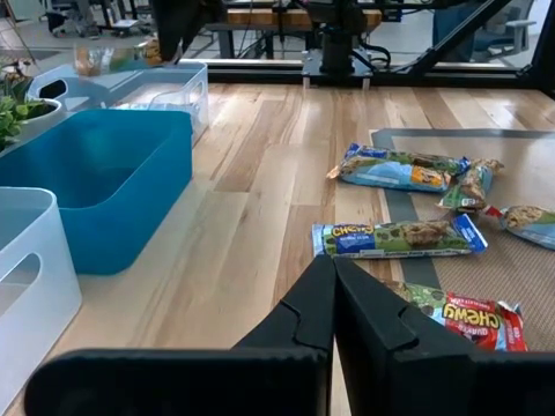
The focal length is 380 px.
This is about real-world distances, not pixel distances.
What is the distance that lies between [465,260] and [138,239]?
27.0 cm

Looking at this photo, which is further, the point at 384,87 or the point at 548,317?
the point at 384,87

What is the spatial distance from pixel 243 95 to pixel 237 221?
0.385 m

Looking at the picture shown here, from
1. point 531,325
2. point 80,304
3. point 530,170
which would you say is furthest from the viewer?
point 530,170

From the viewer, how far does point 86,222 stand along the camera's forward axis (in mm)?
270

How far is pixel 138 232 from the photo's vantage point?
316 millimetres

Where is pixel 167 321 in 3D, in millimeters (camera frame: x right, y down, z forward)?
(-76, 79, 264)

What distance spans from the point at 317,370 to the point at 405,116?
0.587m

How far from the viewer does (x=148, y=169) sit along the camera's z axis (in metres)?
0.318

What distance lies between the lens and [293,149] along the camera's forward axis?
482 mm

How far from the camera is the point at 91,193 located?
1.352 ft

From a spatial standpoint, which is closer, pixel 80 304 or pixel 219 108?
pixel 80 304

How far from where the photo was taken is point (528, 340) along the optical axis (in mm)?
230

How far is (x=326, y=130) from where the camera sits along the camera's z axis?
1.746 feet

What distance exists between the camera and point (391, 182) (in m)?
0.377

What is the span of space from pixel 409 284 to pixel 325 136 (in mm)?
295

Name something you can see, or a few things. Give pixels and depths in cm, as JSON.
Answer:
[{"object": "square blue plastic bin", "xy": [105, 173], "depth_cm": 43.8}]

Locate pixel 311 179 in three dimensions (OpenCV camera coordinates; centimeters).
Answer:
(3.9, -3.2, 41.8)
